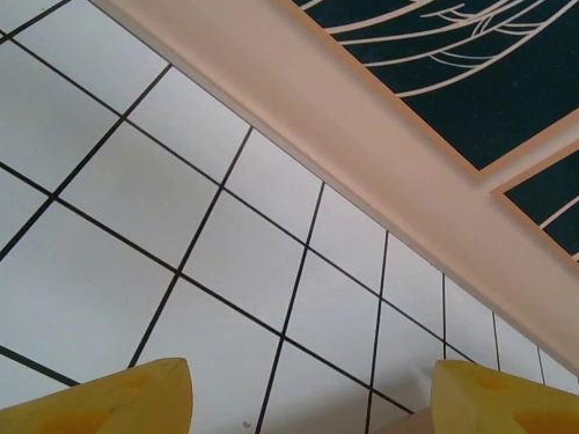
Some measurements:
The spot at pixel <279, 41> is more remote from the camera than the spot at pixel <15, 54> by 4 in.
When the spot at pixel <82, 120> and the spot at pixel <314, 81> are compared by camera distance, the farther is the spot at pixel <314, 81>.
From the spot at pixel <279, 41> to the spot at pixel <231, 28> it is 2 in.
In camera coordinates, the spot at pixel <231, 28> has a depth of 18 in.
